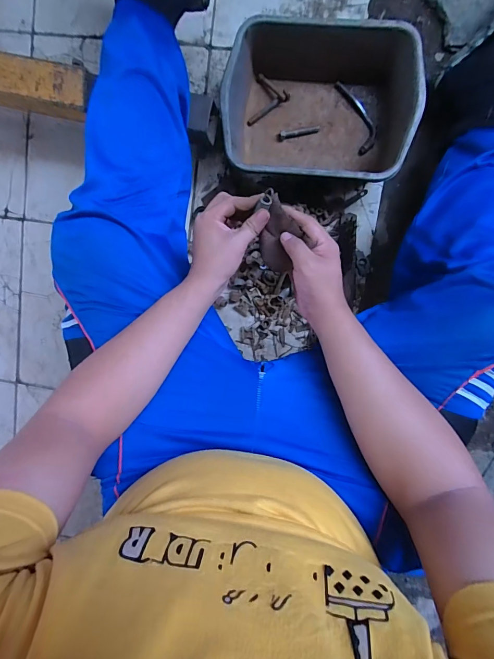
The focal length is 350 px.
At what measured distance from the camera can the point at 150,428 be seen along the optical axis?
0.467m

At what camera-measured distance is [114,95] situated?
521 mm

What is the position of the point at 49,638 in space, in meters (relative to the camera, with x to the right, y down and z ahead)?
(-0.103, 0.162, 0.184)

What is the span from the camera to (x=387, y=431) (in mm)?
408

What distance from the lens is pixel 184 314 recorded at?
458 millimetres

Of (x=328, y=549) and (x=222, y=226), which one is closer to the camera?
(x=328, y=549)

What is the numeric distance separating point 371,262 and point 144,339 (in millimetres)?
530

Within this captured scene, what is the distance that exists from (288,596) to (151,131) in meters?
0.595

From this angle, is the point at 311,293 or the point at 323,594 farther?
the point at 311,293

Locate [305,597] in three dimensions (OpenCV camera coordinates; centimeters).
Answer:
(4.0, 18.6, 24.4)

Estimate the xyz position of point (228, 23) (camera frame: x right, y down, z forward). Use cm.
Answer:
(-3.8, -63.1, 72.6)

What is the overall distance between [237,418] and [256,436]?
0.110 feet

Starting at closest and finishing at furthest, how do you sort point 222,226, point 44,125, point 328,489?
point 328,489, point 222,226, point 44,125

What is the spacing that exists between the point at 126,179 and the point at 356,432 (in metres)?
0.477

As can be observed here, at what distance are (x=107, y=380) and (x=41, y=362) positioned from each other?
570 millimetres

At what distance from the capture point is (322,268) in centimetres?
43.8

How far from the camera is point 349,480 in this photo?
1.417ft

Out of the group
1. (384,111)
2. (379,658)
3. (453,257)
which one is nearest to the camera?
(379,658)

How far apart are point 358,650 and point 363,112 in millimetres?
812

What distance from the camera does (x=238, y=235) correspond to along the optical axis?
0.454 metres

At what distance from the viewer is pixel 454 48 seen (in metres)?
0.662

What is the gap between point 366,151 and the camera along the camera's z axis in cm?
71.5

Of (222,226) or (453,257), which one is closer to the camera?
(222,226)
